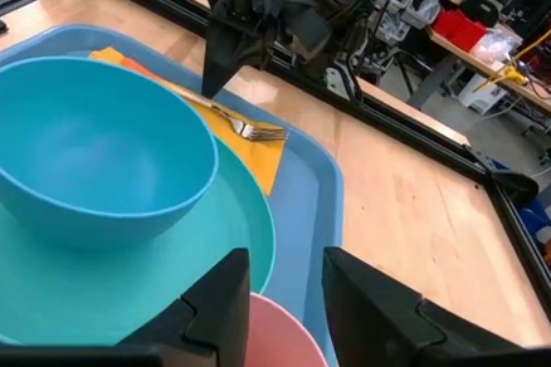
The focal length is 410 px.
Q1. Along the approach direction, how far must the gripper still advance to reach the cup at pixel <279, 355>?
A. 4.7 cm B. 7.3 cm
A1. A.

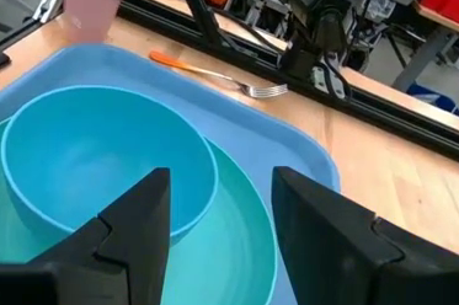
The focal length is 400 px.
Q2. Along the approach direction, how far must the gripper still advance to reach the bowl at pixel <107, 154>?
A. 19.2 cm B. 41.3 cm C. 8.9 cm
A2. A.

